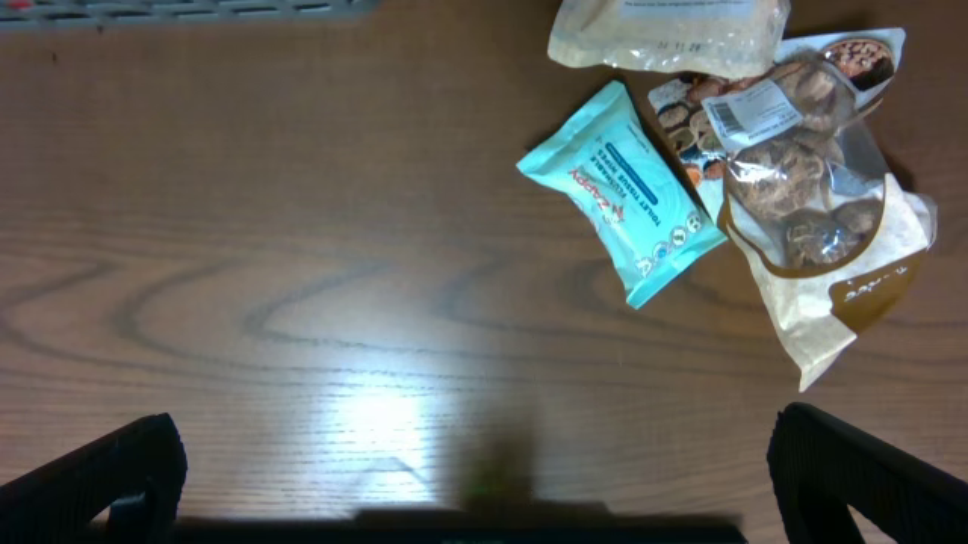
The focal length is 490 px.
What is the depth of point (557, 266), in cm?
35.0
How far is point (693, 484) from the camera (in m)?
0.370
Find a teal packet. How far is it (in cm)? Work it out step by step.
Position in the image: (596, 160)
Edge pixels: (567, 123), (686, 268)
Size in pixels = √((686 - 567)² + (268 - 123)²) = 188 px
Actual size ≈ 12.3 cm
Depth = focal length × actual size / size in pixels = 490 × 12.3 / 188 = 32.1 cm
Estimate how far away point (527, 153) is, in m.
0.340
